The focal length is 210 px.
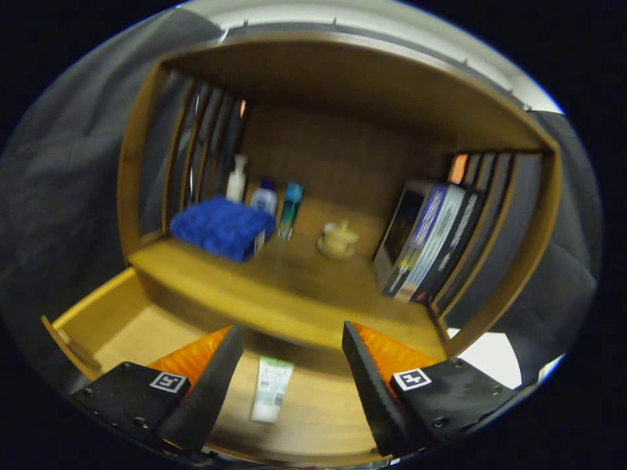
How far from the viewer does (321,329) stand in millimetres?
262

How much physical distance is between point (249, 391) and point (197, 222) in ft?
1.184

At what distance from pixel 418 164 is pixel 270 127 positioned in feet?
1.339

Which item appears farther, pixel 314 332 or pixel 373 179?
pixel 373 179

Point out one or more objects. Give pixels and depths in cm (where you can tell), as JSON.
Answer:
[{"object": "folded blue towel", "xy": [223, 226], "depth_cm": 38.2}, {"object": "teal tube", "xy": [291, 207], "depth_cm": 52.1}, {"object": "small blue-capped bottle", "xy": [265, 196], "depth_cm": 52.6}, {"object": "white pump bottle", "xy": [237, 177], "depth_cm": 51.6}, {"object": "green band", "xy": [277, 361]}, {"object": "wooden drawer", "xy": [95, 320]}]

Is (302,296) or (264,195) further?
(264,195)

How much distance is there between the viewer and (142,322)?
0.823 feet

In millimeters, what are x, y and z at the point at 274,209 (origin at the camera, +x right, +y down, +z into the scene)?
(-98, -76, 538)

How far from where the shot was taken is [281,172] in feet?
1.813

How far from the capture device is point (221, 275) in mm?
320

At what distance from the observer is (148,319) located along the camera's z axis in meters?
0.264

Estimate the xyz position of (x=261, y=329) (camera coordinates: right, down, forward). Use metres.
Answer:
(-0.065, 0.139, 0.244)

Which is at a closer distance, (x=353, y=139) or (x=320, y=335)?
(x=320, y=335)

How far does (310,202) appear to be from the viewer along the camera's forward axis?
56.8 cm

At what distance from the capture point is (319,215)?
57.5cm

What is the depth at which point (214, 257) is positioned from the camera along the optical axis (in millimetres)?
363

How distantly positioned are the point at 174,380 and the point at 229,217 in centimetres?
39.9

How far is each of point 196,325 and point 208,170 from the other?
1.343 ft
